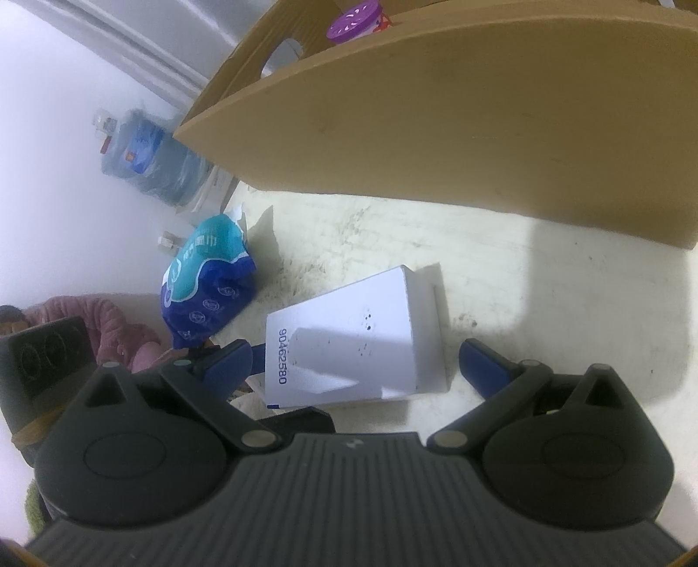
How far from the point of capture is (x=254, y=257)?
0.30m

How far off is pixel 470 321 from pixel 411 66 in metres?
0.12

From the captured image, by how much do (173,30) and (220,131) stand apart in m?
0.56

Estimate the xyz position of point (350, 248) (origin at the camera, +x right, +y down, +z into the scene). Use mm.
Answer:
(-4, -18, 231)

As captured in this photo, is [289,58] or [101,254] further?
[101,254]

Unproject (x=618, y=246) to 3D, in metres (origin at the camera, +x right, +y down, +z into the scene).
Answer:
(0.130, -0.014, 0.123)

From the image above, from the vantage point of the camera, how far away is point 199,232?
267 mm

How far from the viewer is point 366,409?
179 mm

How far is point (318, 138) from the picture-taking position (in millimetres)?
172

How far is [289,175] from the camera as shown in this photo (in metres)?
0.26

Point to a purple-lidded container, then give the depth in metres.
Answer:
[353, 21], 0.265 metres

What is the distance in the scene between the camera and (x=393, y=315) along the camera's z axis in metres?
0.14

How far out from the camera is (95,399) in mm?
62

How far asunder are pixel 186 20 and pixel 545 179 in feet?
2.34

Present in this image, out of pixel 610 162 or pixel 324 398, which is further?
pixel 324 398

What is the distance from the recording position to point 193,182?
1108mm

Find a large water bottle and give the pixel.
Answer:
[152, 161]

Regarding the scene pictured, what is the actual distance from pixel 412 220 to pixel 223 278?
0.497 feet

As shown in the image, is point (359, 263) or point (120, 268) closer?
point (359, 263)
